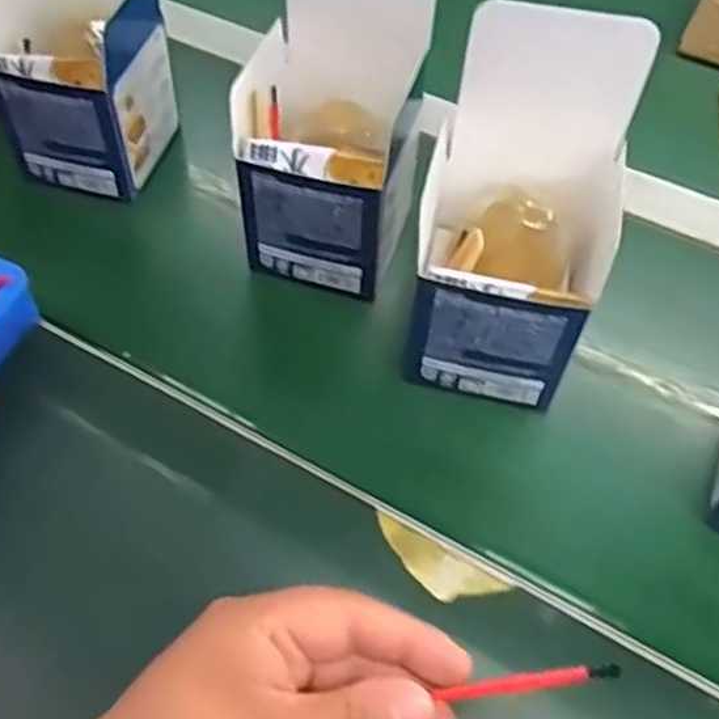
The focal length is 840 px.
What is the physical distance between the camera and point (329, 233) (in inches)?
17.86

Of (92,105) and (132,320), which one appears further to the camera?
(132,320)

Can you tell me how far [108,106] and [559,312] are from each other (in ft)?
0.928

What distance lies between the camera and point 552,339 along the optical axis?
41.0cm

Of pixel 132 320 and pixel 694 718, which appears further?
pixel 132 320

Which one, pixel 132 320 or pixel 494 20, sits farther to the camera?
pixel 132 320

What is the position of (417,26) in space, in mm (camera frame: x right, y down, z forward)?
(31, -177, 438)

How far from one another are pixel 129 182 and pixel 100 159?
0.023m

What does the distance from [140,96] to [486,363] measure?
269mm

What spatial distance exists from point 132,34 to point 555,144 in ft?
0.812

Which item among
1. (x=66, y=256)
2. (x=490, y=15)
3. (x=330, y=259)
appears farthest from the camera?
(x=66, y=256)

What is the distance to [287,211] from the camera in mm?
453

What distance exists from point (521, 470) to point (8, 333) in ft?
0.974

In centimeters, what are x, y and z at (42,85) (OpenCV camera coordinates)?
(-18.8, -16.3, 48.0)

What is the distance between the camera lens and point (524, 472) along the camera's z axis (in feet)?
1.620

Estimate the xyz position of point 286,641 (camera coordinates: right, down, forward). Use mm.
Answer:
(-26, 99, 299)

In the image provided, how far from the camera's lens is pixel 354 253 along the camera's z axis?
1.547 feet

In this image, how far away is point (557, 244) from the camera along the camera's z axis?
1.387ft

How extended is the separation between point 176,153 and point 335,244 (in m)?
0.184

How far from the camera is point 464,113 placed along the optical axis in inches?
16.03

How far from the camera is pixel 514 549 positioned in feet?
1.692

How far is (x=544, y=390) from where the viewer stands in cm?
44.6

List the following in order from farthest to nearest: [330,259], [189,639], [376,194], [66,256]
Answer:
1. [66,256]
2. [330,259]
3. [376,194]
4. [189,639]
